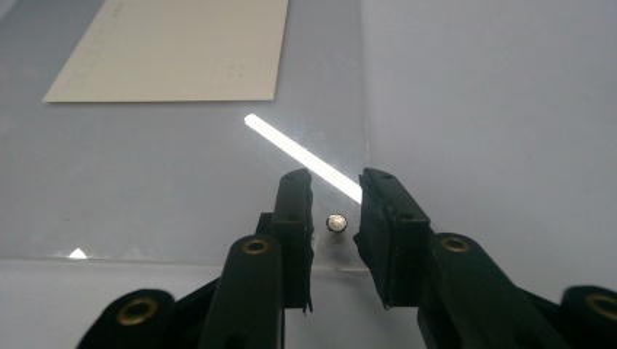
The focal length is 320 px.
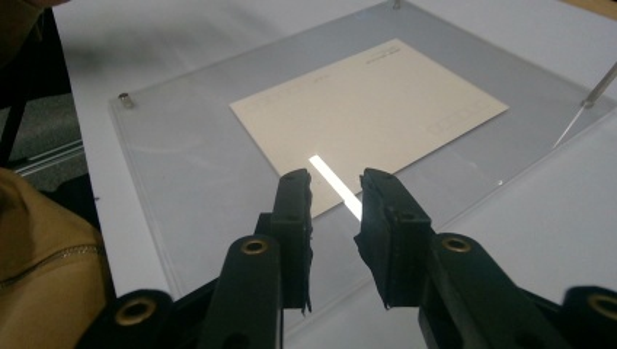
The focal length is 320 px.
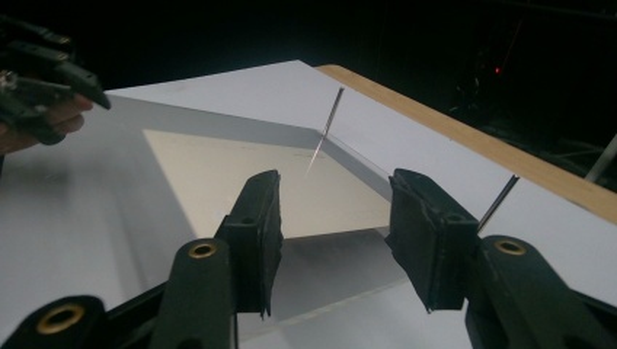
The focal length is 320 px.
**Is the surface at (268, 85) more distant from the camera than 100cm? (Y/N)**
N.

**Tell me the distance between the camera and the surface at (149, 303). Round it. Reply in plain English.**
Close to 6cm.

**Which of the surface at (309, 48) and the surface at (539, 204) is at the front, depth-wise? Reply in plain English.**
The surface at (539, 204), by the look of it.

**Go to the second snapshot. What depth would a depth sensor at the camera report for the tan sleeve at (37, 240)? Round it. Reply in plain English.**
Approximately 24cm.

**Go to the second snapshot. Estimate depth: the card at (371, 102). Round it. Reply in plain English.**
Approximately 26cm.

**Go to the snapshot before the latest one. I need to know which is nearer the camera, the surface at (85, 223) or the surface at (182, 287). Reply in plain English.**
Should be the surface at (182, 287).

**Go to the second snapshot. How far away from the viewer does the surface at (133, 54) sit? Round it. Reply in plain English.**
I'd say 32cm.

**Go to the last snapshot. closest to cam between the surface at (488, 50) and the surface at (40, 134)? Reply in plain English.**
The surface at (40, 134) sits closer.

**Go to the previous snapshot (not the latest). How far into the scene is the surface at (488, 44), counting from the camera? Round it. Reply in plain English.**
31cm or so.

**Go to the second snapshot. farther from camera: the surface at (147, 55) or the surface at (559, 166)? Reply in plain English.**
My answer is the surface at (147, 55).

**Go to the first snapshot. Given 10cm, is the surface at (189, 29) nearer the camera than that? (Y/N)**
N.

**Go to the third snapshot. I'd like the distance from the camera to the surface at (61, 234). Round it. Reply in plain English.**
Approximately 27cm.

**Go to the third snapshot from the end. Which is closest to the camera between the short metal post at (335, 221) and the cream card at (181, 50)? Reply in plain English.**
Going with the short metal post.

